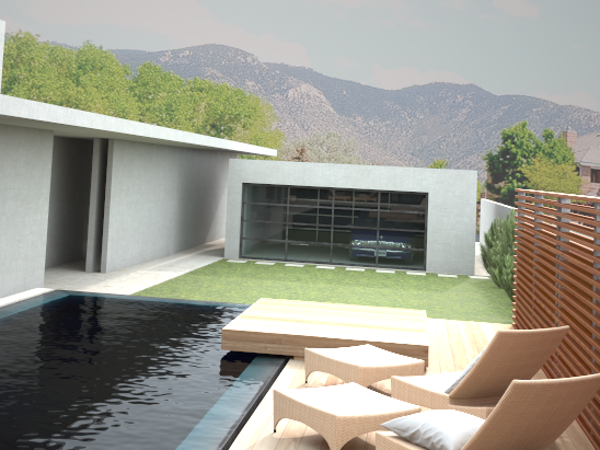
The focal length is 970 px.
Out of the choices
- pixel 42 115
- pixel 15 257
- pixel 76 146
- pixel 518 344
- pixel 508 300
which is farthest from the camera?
pixel 76 146

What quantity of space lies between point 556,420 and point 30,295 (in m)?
8.93

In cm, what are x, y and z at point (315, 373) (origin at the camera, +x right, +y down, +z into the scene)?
(13, 133, 913)

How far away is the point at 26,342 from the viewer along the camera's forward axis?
385 inches

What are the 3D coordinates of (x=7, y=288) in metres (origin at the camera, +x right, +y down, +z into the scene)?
(-4.90, 1.06, 16.24)

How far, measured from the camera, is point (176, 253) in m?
27.9

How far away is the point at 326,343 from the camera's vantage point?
31.7 ft

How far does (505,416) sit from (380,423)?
4.77 ft

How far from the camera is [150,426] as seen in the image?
23.0 feet

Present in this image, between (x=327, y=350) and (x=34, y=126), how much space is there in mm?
8947

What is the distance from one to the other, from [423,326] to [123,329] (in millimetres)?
3270

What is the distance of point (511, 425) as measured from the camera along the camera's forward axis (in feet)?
17.7

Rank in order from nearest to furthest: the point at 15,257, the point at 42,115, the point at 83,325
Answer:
the point at 83,325 → the point at 42,115 → the point at 15,257

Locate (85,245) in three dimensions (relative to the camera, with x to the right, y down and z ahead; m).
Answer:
(-5.43, 0.53, 24.57)

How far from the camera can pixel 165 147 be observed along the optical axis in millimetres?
26041

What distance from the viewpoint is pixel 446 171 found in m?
26.5

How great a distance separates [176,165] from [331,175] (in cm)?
439

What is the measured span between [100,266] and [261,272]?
408 centimetres

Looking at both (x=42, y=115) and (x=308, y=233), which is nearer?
(x=42, y=115)

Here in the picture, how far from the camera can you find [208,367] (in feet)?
30.0

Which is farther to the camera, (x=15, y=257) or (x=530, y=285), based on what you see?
(x=15, y=257)

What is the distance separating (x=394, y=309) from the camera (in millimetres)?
11954

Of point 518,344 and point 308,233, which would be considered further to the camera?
point 308,233
